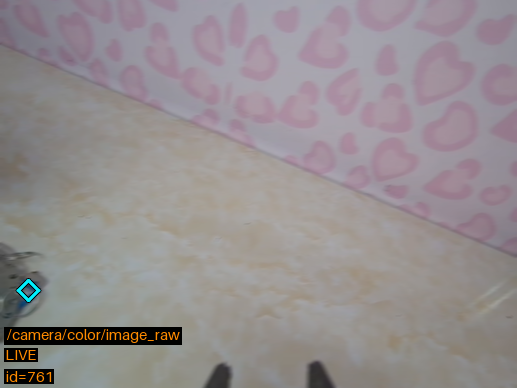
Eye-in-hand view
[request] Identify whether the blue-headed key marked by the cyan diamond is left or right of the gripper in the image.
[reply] Left.
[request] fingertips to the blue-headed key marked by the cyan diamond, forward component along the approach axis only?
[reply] 127 mm.
